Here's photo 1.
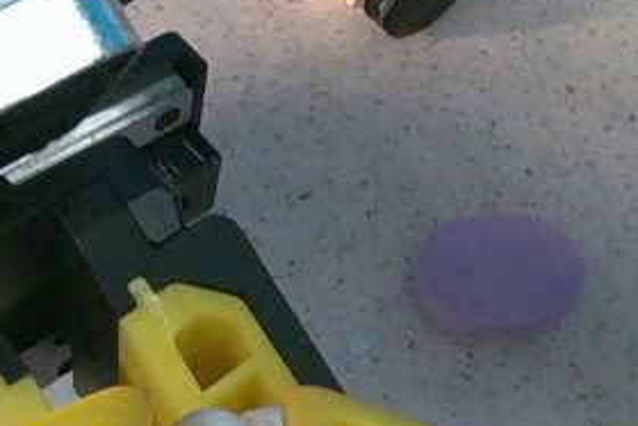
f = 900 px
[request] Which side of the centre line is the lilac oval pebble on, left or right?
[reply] right
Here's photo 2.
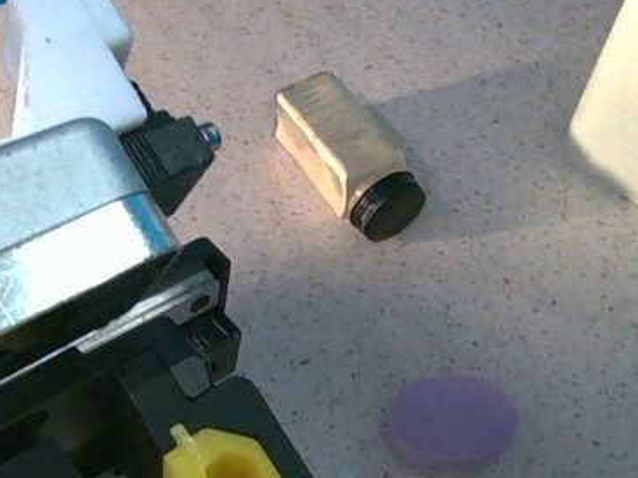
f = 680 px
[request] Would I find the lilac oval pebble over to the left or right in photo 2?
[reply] right
